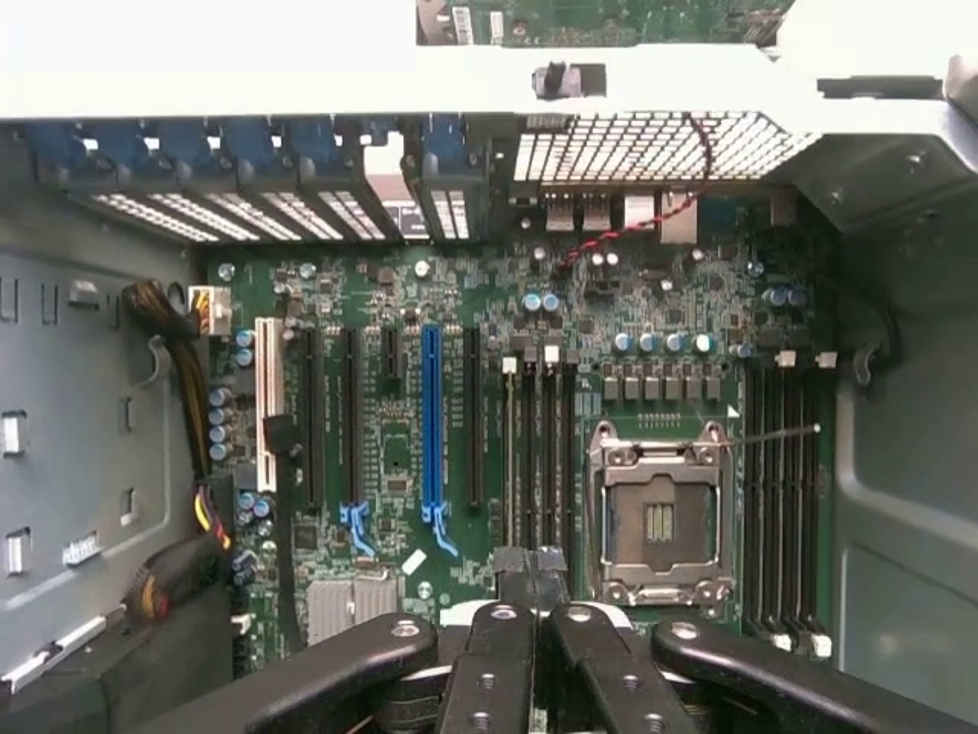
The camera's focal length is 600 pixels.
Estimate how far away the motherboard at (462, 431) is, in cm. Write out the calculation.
Real span ≈ 31.7 cm
Edges: (212, 444), (830, 413)
Span in pixels = sqrt((830 - 212)^2 + (444 - 413)^2) = 619 px
Distance = focal length * real span / span in pixels = 600 * 31.7 / 619 = 30.7 cm
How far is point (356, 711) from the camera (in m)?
0.091
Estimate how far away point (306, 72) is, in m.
0.155
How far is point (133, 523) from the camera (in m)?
0.255
